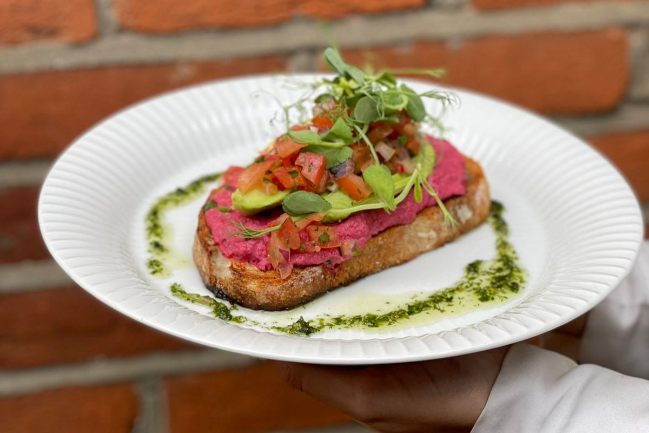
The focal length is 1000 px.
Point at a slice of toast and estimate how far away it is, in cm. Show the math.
Position in the image: (351, 269)
Edge pixels: (208, 287), (489, 210)
Apparent span = √((489 - 208)² + (287 - 210)²) = 291 px
Physical span ≈ 12.8 cm
Distance from the camera = focal length · physical span / apparent span = 1000 · 12.8 / 291 = 44.0 cm
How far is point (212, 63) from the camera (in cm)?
56.8
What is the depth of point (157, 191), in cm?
49.3
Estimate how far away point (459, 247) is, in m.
0.477
